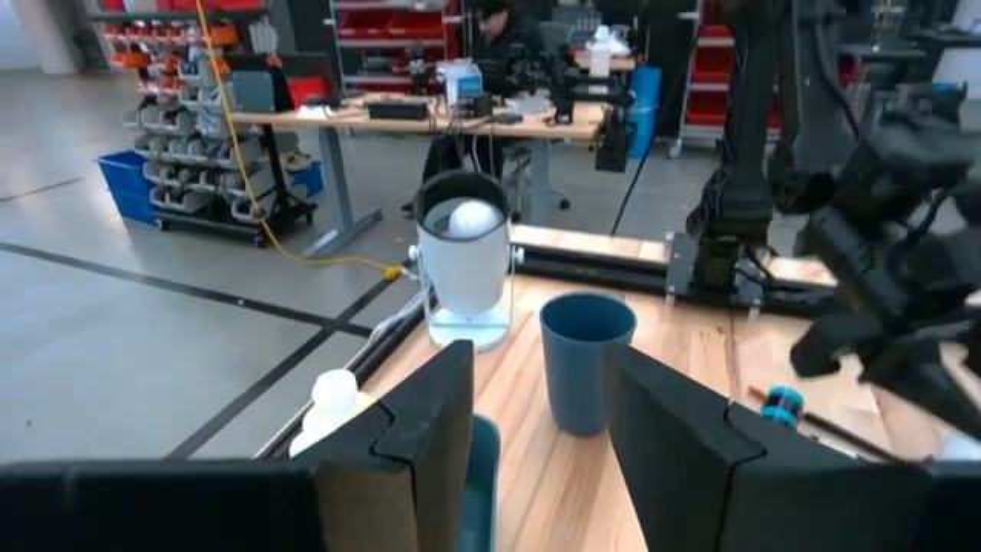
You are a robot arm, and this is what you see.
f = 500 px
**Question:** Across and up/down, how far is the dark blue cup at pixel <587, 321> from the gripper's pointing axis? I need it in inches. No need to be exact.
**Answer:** 3 in right, then 6 in down

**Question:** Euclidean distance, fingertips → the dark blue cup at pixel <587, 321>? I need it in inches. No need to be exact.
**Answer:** 15 in

